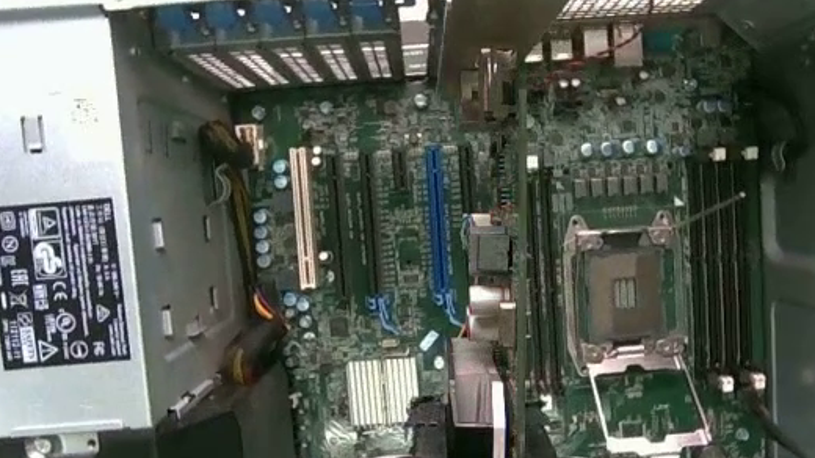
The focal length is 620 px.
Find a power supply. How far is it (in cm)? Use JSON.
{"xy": [52, 281], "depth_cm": 24.0}
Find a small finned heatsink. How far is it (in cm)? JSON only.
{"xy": [381, 391], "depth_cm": 38.8}
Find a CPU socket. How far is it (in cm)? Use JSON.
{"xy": [624, 281], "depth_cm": 39.3}
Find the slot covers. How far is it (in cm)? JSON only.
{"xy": [279, 38], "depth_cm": 27.4}
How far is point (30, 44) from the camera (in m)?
0.235
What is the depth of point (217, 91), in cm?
35.6
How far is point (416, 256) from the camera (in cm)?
38.8
